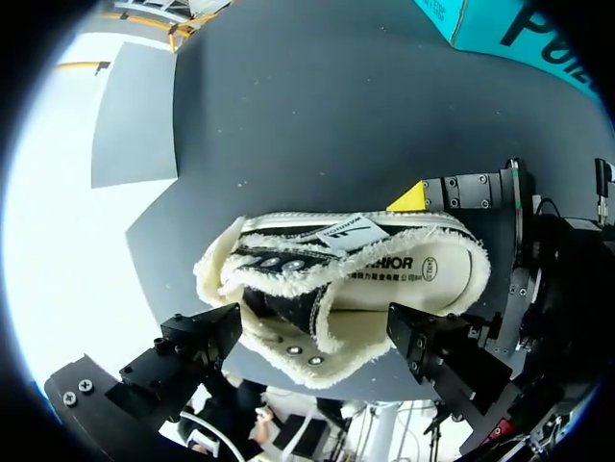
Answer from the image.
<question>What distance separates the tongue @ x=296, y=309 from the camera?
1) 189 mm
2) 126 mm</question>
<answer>2) 126 mm</answer>
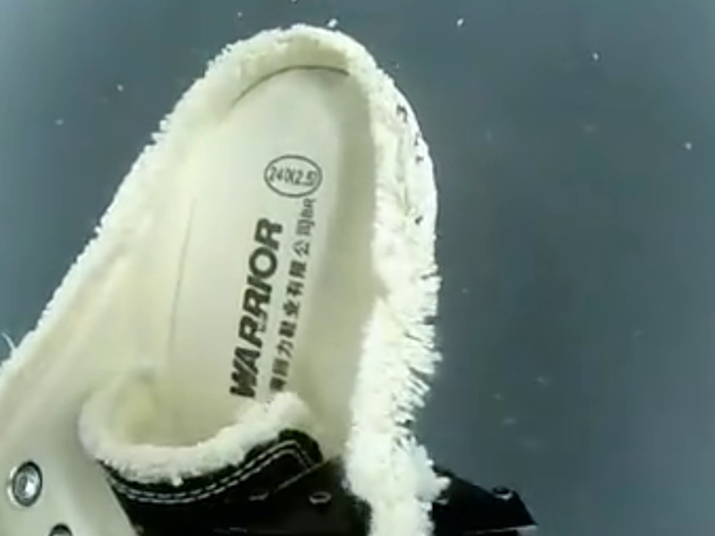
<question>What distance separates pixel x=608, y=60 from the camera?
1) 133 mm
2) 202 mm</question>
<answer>1) 133 mm</answer>
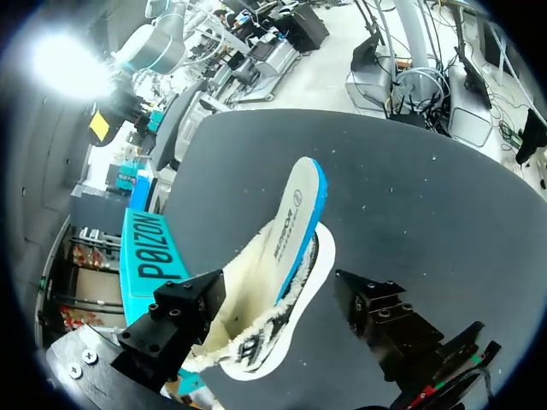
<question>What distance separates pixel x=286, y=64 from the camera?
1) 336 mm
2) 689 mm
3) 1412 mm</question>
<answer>3) 1412 mm</answer>
